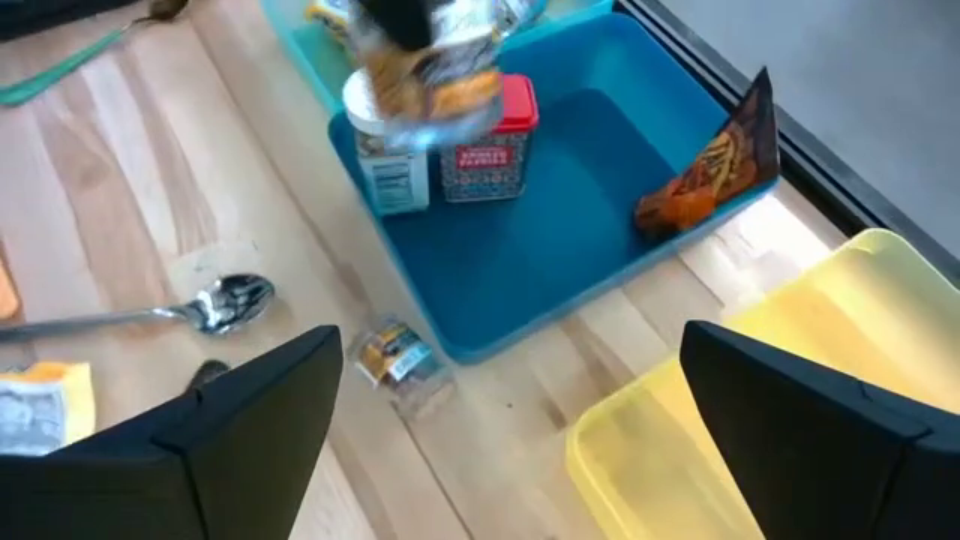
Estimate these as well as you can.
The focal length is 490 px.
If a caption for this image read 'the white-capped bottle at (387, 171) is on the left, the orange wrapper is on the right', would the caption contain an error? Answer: no
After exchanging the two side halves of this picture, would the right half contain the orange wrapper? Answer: no
